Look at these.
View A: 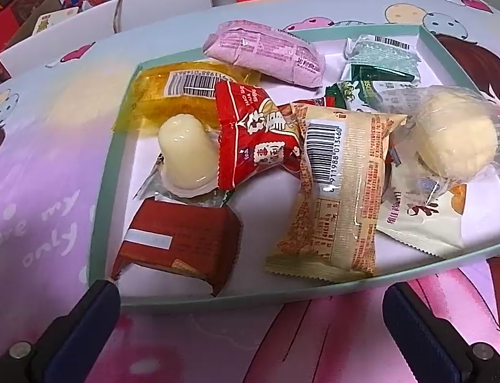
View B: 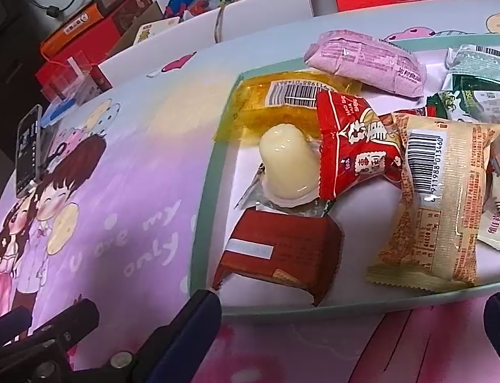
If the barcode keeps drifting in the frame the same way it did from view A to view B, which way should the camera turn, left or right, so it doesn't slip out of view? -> right
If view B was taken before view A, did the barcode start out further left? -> no
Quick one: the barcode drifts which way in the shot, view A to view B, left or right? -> right
